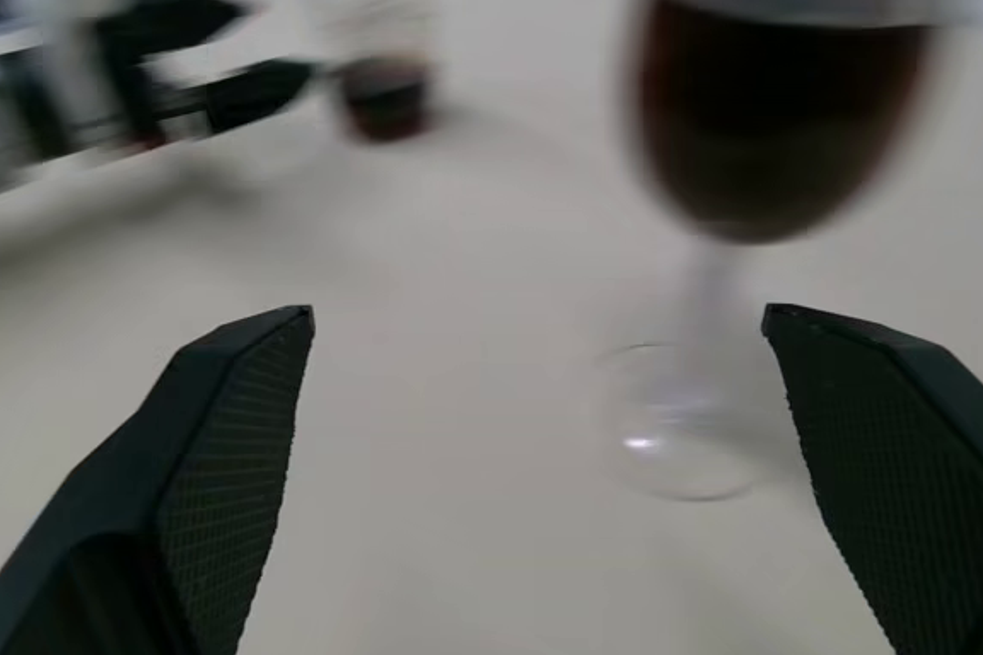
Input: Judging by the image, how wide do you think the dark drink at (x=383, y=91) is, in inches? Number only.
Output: 2.0
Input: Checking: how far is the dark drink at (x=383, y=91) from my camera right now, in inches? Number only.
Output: 15.0
